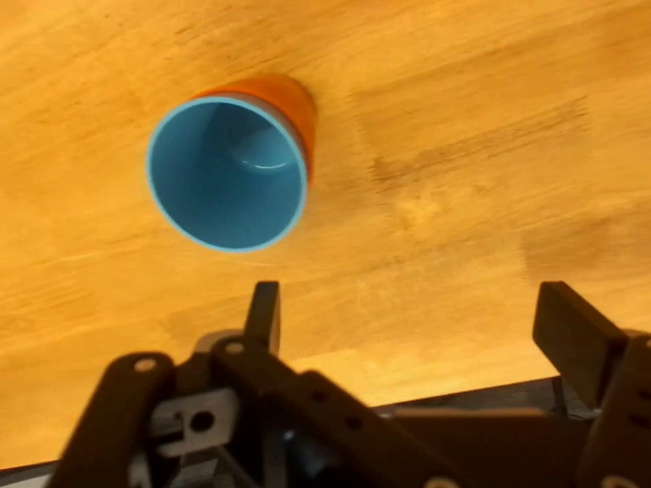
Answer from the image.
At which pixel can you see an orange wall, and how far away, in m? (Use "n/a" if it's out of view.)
n/a
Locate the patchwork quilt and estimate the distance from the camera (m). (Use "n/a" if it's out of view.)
n/a
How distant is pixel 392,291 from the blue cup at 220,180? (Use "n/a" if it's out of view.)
0.159 meters.
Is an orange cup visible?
Yes.
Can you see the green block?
No.
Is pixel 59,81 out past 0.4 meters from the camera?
No.
